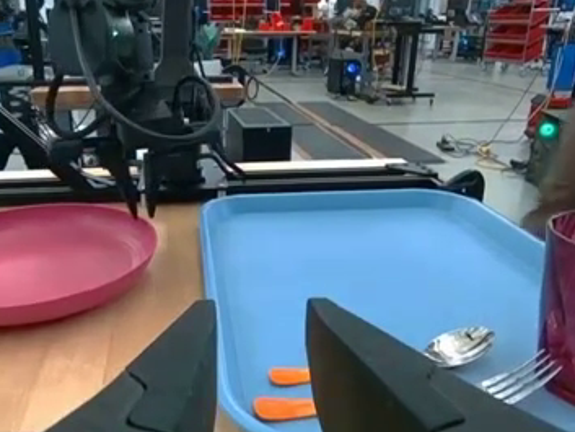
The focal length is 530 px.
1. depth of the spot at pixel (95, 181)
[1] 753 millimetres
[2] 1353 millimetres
1
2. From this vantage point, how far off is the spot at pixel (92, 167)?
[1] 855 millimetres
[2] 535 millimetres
1
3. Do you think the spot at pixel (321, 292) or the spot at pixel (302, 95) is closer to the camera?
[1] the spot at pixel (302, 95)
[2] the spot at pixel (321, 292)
2
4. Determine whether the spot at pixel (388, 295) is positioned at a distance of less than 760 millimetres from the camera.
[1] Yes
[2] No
1
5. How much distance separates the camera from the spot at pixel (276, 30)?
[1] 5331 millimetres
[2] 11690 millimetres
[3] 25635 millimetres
1
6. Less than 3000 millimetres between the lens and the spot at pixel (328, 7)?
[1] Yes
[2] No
2
